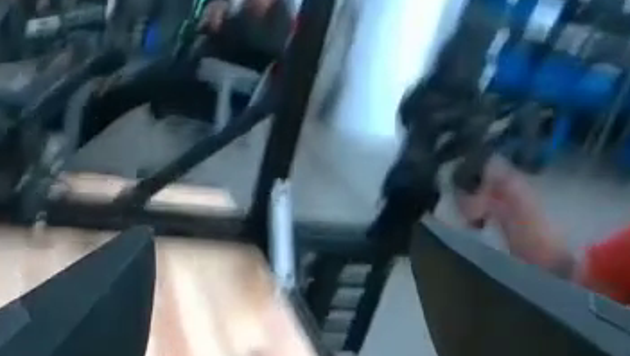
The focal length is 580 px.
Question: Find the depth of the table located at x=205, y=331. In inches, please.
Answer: About 26.1 in.

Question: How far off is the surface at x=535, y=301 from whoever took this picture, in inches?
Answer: About 3.0 in.

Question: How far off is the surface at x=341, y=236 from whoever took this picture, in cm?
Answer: About 94.9 cm.

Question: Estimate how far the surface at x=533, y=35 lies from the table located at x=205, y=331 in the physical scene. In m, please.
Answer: About 4.102 m.

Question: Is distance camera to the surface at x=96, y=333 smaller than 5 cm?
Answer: No.

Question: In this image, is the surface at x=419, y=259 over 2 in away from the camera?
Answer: Yes.

